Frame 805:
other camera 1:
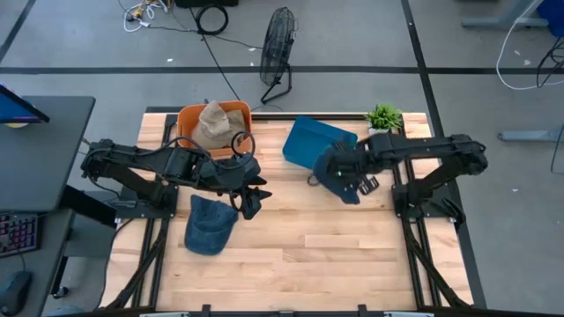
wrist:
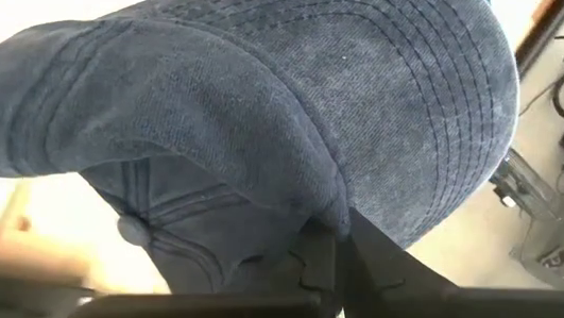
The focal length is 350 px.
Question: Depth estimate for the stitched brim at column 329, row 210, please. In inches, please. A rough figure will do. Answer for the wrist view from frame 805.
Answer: Roughly 4 inches.

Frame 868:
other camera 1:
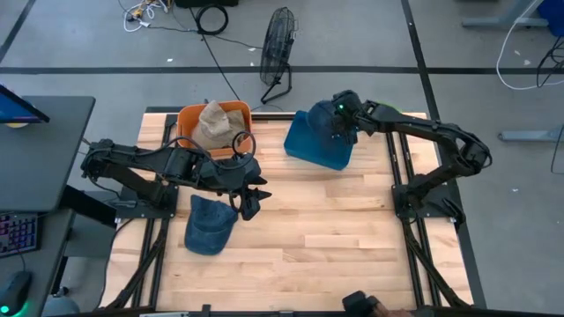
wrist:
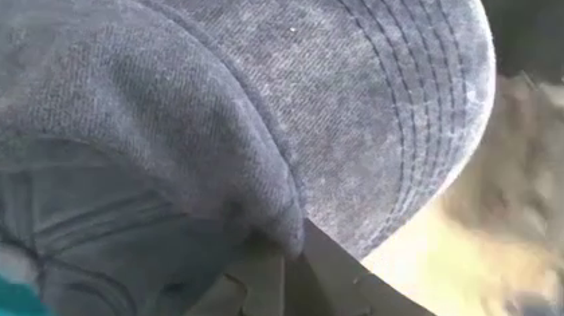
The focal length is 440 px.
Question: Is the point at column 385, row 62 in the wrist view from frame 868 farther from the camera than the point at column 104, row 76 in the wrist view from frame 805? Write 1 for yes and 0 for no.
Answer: 1

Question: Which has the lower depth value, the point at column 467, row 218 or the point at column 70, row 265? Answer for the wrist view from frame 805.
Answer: The point at column 70, row 265.

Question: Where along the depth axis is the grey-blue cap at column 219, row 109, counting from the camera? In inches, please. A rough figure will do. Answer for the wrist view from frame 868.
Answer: Roughly 3 inches.

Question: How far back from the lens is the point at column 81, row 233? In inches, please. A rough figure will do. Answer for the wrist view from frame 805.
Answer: Roughly 12 inches.

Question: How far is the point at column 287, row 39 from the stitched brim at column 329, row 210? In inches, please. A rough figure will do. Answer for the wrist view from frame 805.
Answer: Roughly 2 inches.

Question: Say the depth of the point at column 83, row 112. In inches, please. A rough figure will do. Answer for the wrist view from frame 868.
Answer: Roughly 3 inches.

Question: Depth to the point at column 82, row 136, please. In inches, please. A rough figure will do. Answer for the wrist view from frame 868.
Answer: Roughly 3 inches.

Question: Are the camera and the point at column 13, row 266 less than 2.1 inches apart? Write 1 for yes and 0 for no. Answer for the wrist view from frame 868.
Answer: 0

